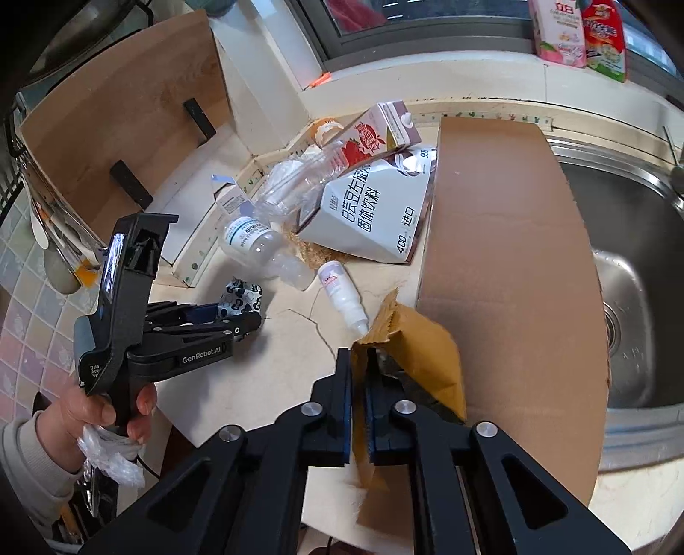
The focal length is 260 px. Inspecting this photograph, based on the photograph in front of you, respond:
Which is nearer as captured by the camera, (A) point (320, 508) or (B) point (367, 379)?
(B) point (367, 379)

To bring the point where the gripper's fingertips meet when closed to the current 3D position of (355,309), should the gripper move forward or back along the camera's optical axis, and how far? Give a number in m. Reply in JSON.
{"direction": "forward", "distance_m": 0.133}

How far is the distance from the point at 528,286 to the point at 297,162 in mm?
322

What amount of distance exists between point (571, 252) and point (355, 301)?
242 mm

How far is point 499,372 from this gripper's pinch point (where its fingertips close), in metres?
0.135

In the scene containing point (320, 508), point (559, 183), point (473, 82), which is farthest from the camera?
point (473, 82)

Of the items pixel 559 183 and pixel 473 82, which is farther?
pixel 473 82

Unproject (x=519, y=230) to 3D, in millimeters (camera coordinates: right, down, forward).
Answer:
(186, -66, 242)

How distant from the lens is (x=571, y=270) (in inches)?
7.67

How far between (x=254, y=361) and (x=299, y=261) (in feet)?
0.439

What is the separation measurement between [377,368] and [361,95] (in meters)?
0.571

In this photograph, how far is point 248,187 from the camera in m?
0.529

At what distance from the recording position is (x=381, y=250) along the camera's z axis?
0.256 meters

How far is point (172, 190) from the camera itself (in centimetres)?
38.6

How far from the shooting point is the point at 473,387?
186 millimetres

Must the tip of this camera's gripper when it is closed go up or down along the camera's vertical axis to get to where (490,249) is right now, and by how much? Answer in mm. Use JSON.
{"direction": "up", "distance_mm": 80}

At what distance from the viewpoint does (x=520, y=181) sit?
0.907 ft

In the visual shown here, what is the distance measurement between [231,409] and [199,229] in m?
0.358

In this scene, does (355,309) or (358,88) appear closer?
(355,309)

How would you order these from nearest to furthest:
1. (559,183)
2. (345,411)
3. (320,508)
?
(345,411) → (320,508) → (559,183)

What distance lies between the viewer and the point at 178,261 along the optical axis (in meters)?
0.424

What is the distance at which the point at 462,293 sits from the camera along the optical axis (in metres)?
0.233

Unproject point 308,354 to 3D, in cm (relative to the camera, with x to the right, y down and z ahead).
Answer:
(-4.5, 6.7, 27.3)

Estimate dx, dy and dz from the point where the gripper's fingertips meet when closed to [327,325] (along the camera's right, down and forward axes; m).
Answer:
(-0.025, 0.001, 0.153)

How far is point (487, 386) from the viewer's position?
18.1 centimetres

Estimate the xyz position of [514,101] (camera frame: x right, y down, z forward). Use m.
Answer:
(0.322, -0.372, 0.340)

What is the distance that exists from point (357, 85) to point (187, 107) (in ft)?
1.134
